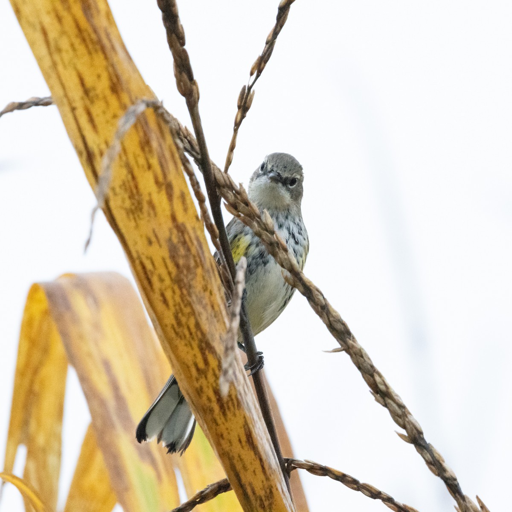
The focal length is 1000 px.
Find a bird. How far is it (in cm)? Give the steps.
Pixel: (258, 283)
Edge pixels: (166, 447), (301, 167)
Size in the image = sqrt((301 - 166)**2 + (447 - 167)**2) = 311 px
Actual size ~ 12.5 cm
Distance from the camera = focal length * actual size / size in the image = 1000 * 12.5 / 311 = 40.2 cm
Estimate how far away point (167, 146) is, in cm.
20.6
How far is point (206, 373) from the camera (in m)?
0.207
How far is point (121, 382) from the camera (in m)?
0.272
